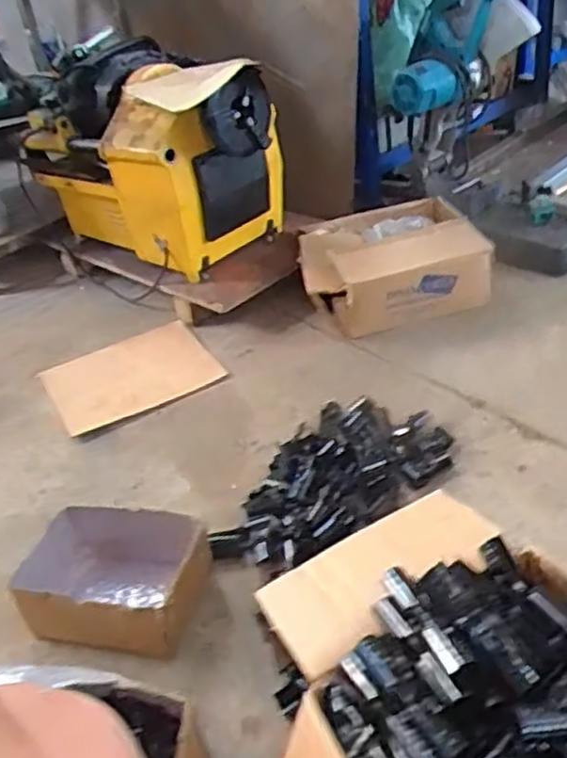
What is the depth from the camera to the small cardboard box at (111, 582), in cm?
89.4
